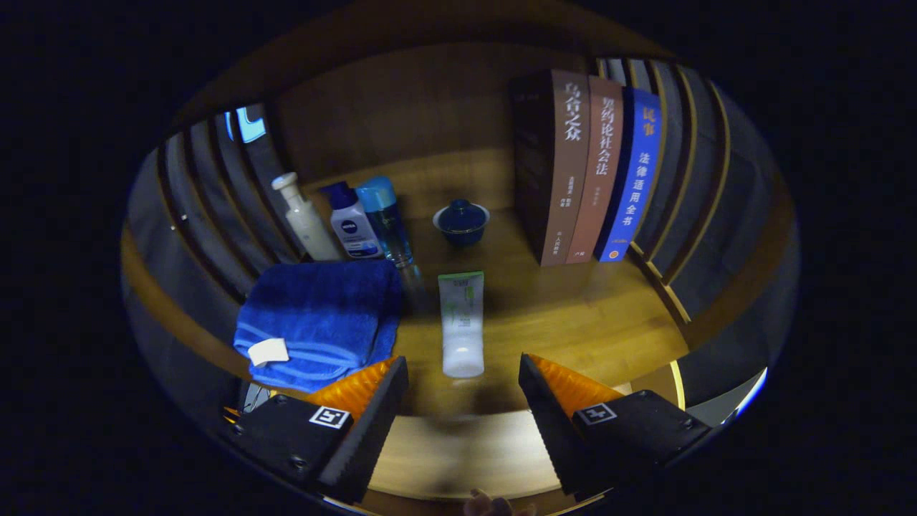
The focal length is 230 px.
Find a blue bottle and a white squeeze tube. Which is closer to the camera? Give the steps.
Blue bottle: pixel (385, 218), depth ≈ 25.0 cm
White squeeze tube: pixel (462, 323), depth ≈ 21.0 cm
Comparison: 21.0 < 25.0
Closer to the camera: white squeeze tube
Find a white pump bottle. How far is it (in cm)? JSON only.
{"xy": [306, 218], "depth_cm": 25.0}
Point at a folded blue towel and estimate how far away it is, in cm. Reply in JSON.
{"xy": [323, 322], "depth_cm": 18.2}
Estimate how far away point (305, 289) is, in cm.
21.0
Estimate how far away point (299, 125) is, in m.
0.23
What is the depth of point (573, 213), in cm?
22.4
